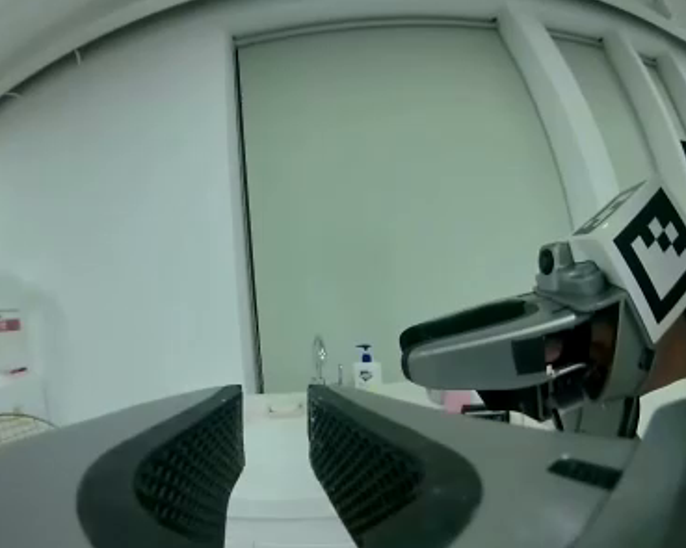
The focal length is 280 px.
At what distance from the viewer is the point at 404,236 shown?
3.946 ft

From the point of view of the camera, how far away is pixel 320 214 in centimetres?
117.7

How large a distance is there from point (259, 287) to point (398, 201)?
2.298 ft

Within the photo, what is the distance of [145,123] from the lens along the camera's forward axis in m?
0.986

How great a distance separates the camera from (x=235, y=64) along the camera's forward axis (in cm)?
117.8

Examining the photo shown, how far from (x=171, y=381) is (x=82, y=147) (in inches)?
49.47

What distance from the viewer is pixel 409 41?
51.10 inches

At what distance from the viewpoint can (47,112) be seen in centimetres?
94.1

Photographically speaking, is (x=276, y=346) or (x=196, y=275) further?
(x=276, y=346)

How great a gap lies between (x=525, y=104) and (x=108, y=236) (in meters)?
2.208

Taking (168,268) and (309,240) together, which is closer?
(168,268)

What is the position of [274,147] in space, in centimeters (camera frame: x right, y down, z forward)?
(-29.9, -58.2, 118.2)

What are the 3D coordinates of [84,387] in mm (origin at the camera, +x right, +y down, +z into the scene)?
(-1099, 542, 876)

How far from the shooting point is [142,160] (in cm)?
97.1

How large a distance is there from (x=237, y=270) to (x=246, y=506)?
757 millimetres

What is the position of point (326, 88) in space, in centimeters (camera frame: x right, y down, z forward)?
(-4.8, -91.6, 122.9)

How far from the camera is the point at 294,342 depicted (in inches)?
44.43

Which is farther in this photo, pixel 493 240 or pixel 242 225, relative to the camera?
pixel 493 240

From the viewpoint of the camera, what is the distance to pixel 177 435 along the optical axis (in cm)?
6.4

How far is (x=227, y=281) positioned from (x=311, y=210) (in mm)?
466

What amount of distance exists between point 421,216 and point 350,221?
0.309 metres
